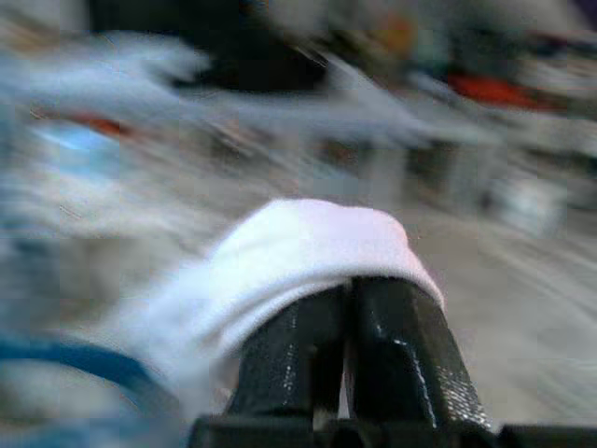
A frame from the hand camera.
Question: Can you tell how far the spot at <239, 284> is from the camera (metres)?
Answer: 0.074 m

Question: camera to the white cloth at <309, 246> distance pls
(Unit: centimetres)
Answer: 7.3 cm

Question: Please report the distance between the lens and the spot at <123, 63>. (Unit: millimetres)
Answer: 898 mm

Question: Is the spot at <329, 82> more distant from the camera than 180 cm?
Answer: nope

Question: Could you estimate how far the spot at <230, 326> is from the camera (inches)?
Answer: 2.8 in

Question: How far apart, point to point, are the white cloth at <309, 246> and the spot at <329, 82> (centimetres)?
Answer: 76.2 cm

